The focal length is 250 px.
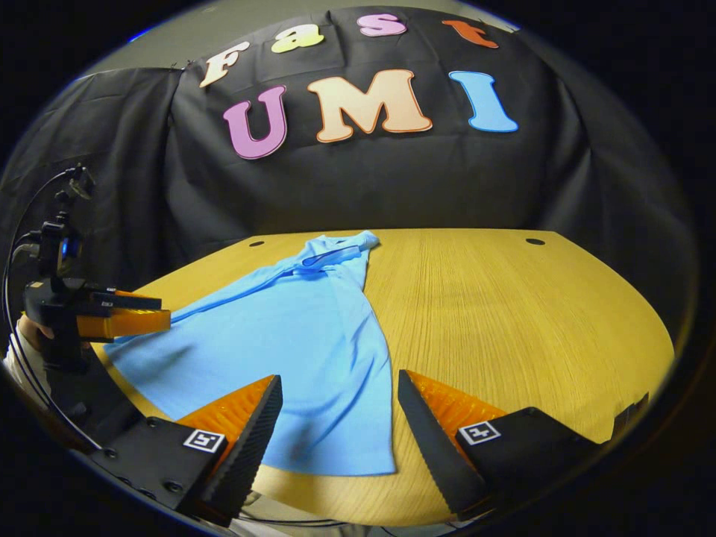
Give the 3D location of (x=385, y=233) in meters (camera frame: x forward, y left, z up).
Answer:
(0.699, -0.084, 0.116)

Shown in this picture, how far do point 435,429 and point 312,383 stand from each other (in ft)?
0.470

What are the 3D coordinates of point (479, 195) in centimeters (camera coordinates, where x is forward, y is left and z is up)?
(63.5, -37.9, 25.3)

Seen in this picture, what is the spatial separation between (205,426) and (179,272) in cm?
72.7

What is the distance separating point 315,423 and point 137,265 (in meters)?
0.992

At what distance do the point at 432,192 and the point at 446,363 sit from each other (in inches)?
24.11

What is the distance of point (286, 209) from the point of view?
2.651 feet

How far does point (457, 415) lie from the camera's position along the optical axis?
83 millimetres

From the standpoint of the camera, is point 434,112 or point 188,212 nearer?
point 434,112

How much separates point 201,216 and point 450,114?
105.1 cm

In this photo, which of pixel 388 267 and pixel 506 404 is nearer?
pixel 506 404

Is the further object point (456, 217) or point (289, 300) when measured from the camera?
point (456, 217)

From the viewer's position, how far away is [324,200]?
30.06 inches

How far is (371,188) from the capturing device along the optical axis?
712mm

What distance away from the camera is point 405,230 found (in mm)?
713

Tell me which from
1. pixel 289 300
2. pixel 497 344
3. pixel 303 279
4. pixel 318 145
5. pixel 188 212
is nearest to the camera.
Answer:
pixel 497 344

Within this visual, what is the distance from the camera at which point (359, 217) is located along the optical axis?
767 millimetres

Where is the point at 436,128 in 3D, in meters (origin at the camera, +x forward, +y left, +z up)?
(0.578, -0.248, 0.479)

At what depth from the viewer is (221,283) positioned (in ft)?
1.561

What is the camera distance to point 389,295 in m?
0.338

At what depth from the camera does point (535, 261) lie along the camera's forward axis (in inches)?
15.86

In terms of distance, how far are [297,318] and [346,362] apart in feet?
0.373

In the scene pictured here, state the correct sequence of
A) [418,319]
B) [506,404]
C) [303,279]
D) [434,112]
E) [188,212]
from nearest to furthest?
[506,404]
[418,319]
[303,279]
[434,112]
[188,212]
